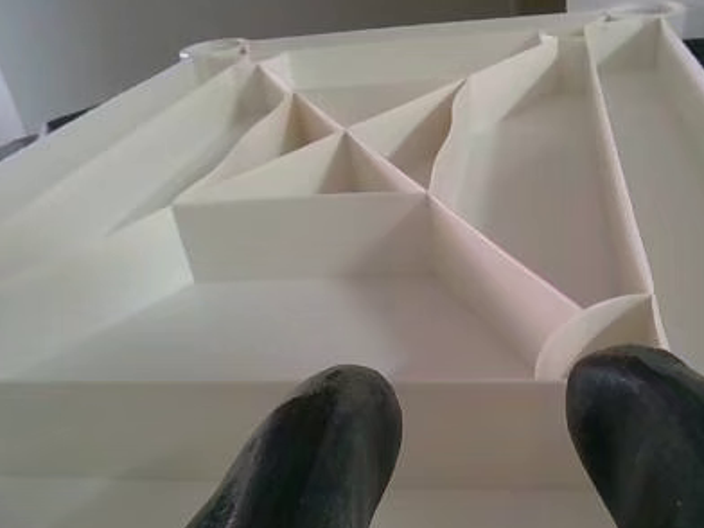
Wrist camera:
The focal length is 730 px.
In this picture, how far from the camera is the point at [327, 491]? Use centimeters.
6.7
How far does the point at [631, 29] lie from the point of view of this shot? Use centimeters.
41.7
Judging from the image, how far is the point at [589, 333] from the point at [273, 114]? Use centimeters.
23.3
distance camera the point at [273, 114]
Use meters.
0.348
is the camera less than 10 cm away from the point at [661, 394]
Yep.
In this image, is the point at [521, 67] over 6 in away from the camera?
Yep.
